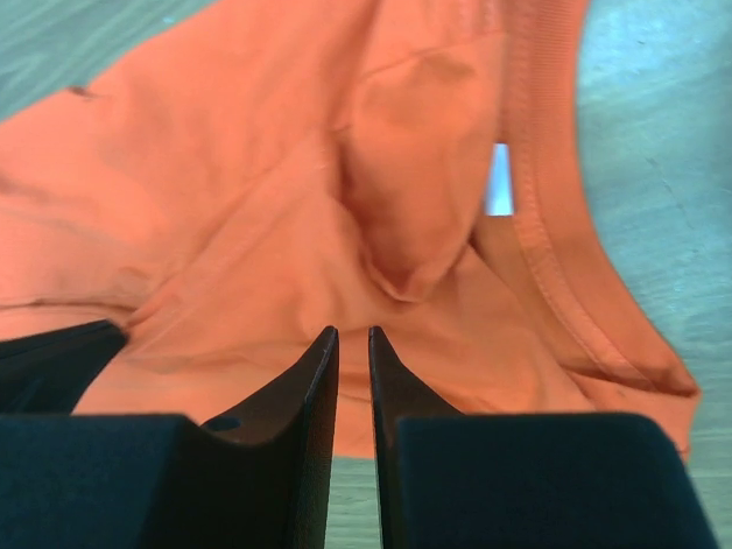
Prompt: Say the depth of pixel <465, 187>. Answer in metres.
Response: Roughly 0.166 metres.

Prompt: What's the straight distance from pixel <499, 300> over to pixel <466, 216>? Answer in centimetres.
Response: My estimate is 3.9 centimetres.

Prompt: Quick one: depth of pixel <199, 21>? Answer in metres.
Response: I'd estimate 0.195 metres.

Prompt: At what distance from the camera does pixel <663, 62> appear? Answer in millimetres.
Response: Estimated at 148 millimetres.

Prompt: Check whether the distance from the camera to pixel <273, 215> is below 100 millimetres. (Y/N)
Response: N

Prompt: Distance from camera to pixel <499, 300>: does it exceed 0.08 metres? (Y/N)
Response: Y

